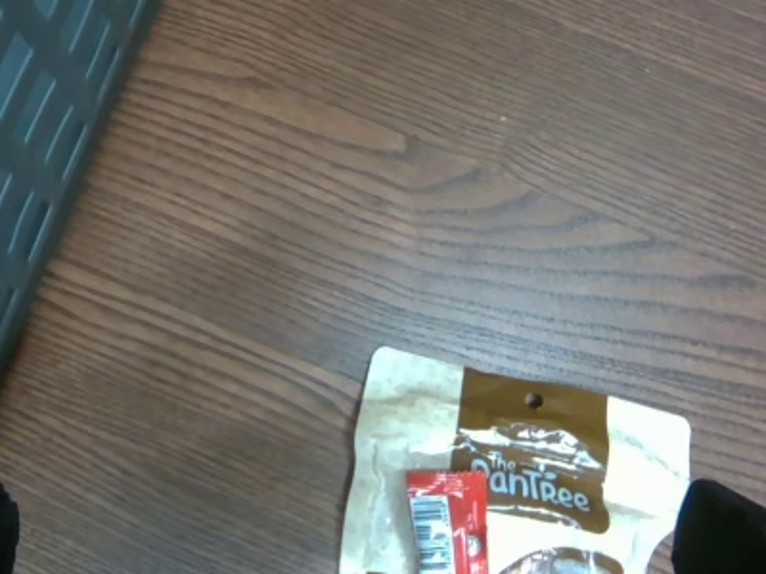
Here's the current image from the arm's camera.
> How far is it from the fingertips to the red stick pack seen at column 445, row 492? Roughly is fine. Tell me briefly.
Around 18 centimeters, I'd say.
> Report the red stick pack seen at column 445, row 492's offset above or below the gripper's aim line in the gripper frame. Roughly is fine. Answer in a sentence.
It's 12 centimeters down.
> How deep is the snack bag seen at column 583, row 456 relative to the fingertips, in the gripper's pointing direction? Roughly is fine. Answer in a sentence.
I'd say 15 centimeters.
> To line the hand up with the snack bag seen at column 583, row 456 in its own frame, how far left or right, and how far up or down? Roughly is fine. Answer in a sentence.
Move the gripper 11 centimeters right and 11 centimeters down.
